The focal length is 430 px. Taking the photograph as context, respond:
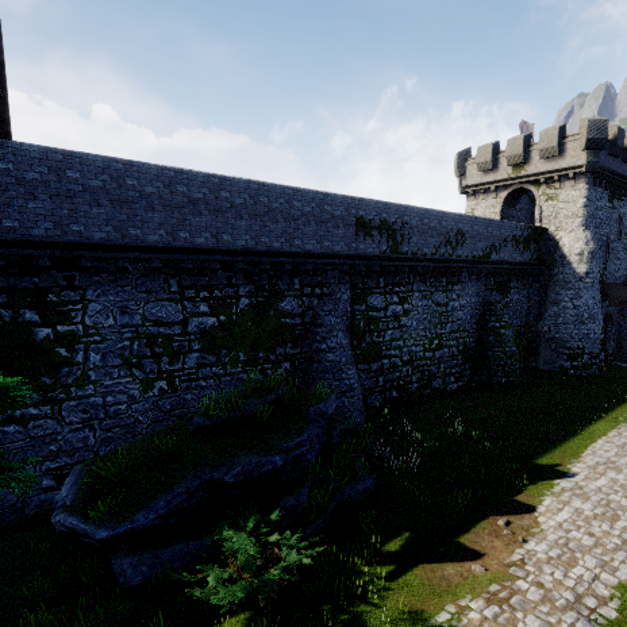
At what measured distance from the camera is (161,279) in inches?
604

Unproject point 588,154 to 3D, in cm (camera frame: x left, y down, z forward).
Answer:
(-1816, -1046, 2706)

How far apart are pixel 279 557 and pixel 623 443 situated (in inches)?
577

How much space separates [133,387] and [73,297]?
333 cm

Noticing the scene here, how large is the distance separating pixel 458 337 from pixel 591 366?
10988 mm

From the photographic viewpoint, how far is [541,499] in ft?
39.6

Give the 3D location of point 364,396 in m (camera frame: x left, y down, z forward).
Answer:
(-2.58, 4.13, 21.10)

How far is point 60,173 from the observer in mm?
13149

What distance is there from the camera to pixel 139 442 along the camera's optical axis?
1215cm

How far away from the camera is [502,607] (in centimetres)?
804

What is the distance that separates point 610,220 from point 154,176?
3140 cm

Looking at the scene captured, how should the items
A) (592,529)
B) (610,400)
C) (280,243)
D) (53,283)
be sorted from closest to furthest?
(592,529) < (53,283) < (280,243) < (610,400)

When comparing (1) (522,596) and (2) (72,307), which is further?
(2) (72,307)

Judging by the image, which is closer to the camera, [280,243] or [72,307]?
[72,307]

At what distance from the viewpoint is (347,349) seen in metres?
19.0

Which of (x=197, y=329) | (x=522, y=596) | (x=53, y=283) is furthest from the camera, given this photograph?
(x=197, y=329)

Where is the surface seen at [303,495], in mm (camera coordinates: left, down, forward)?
(223, 4795, 11291)

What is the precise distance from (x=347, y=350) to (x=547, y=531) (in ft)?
34.2

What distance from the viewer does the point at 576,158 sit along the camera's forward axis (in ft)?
91.1

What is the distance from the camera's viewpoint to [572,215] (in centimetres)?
2854

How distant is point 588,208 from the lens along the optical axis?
27.9m

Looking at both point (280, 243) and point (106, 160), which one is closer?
point (106, 160)

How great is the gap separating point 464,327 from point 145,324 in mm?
18123
